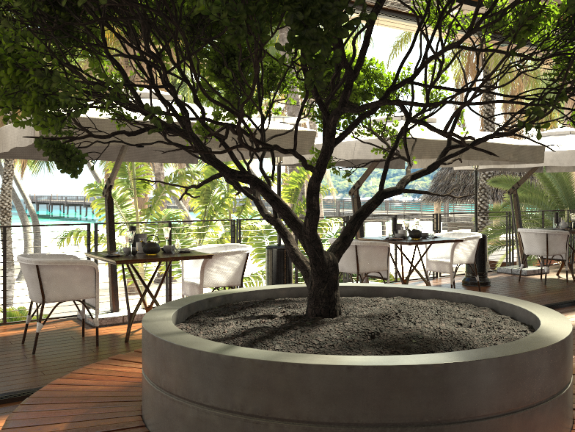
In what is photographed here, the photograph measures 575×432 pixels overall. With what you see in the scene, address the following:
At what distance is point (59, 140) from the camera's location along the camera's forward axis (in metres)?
2.44

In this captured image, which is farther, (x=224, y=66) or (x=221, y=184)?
(x=221, y=184)

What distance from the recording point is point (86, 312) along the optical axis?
6.79 meters

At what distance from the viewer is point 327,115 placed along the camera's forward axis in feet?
6.65

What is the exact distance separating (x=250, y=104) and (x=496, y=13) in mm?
1883

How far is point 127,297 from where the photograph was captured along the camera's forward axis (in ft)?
19.9

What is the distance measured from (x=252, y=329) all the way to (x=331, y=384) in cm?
57

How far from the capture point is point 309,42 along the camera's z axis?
1.29m

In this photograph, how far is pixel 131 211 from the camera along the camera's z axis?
13544mm

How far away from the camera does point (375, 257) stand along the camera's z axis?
24.1 feet

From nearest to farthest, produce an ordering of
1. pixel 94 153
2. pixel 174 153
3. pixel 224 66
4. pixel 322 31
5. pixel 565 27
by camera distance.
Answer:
pixel 322 31 → pixel 565 27 → pixel 224 66 → pixel 94 153 → pixel 174 153

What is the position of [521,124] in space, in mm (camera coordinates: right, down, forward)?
(546, -212, 1493)

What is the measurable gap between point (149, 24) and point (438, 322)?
1560mm

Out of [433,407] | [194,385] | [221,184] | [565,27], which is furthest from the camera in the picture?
[221,184]

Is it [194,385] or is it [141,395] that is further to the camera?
[141,395]

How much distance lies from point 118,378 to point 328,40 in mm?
2018

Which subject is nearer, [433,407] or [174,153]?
[433,407]

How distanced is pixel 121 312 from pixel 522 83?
14.0 metres

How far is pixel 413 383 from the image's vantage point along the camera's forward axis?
1.79m

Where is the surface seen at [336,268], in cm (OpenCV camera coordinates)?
(19, 20, 250)

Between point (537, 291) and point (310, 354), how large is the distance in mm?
7460

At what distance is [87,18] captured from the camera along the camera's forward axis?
2957 mm

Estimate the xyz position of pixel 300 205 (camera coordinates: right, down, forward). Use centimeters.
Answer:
(29, -24, 1466)
